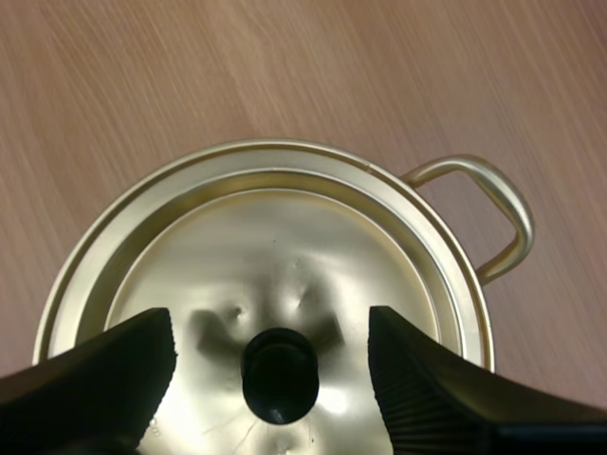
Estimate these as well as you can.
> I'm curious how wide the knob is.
approximately 2.4 cm
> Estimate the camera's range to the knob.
approximately 11.4 cm
